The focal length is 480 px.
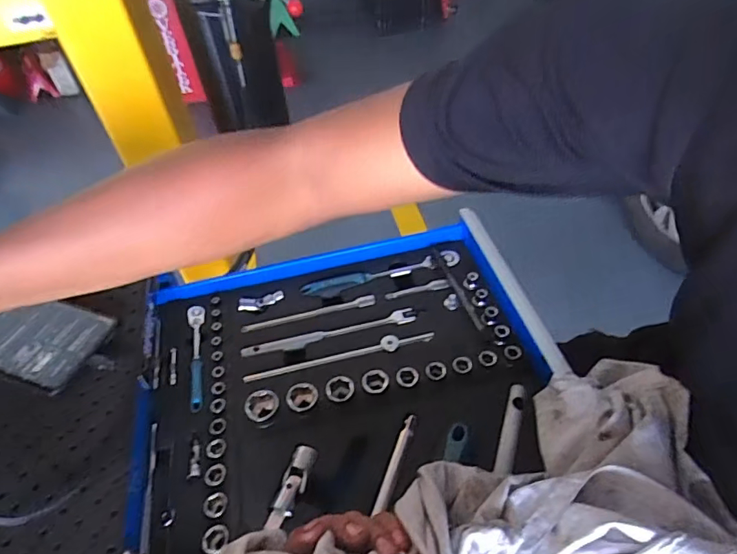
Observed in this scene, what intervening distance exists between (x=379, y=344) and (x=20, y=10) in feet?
2.930

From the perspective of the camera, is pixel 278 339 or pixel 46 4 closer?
pixel 278 339

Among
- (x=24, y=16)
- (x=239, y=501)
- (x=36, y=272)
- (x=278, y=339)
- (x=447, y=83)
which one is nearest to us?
(x=447, y=83)

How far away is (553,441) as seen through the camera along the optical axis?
15.83 inches

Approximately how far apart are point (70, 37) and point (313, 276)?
1.052m

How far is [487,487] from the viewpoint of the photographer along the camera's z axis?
13.83 inches

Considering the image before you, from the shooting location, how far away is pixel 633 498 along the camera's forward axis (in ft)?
1.085

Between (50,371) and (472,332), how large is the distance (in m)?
0.384

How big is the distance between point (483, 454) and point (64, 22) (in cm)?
129.2

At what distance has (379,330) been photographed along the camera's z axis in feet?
1.700

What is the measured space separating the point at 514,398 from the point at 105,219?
0.369m

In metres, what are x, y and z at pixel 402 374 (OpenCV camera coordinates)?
(0.033, 0.093, 0.465)

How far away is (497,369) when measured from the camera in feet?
1.537

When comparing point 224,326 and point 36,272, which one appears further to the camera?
point 224,326

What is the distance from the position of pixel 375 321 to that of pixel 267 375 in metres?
0.128

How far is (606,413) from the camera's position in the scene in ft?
1.263

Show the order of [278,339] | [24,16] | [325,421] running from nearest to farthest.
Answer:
1. [325,421]
2. [278,339]
3. [24,16]

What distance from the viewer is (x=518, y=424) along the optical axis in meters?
0.437

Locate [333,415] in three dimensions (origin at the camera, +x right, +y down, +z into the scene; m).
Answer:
(-0.032, 0.128, 0.445)

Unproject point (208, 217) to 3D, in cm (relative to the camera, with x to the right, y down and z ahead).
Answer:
(-11.2, -4.1, 33.8)

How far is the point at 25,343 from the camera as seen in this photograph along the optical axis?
0.409 m

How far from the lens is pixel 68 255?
12.30 inches

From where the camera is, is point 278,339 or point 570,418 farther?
point 278,339
